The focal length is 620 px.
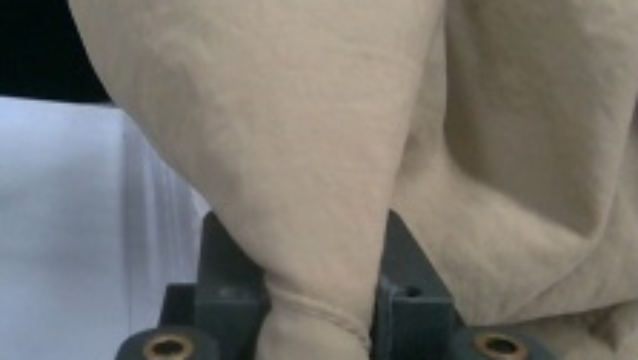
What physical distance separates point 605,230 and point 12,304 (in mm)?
261

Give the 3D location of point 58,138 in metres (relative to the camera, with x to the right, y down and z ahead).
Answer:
(-0.167, -0.027, 0.384)

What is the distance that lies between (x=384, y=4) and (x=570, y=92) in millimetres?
55

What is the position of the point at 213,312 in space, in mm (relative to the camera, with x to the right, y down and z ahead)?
(-14, 17, 78)

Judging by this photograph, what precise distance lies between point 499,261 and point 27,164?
0.313 metres

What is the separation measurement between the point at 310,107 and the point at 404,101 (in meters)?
0.015

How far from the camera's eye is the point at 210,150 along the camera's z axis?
86mm

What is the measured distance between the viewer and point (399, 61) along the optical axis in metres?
0.095

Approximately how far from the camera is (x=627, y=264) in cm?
14.8

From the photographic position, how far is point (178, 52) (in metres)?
0.088

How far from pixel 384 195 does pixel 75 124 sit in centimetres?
35.4

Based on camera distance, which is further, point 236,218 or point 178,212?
point 178,212

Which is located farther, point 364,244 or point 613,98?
point 613,98

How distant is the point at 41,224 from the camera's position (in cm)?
32.7

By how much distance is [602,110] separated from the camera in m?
0.127

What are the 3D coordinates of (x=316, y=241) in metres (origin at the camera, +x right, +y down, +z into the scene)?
(-0.001, 0.008, 0.083)

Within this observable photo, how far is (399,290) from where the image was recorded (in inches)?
3.20

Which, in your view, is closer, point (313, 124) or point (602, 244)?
point (313, 124)

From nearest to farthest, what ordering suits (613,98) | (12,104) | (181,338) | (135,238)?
1. (181,338)
2. (613,98)
3. (135,238)
4. (12,104)

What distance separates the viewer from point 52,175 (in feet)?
1.173

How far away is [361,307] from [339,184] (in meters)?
0.017

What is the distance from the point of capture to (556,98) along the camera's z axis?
0.137 meters

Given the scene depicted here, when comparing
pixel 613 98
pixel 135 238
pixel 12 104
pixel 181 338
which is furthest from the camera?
pixel 12 104
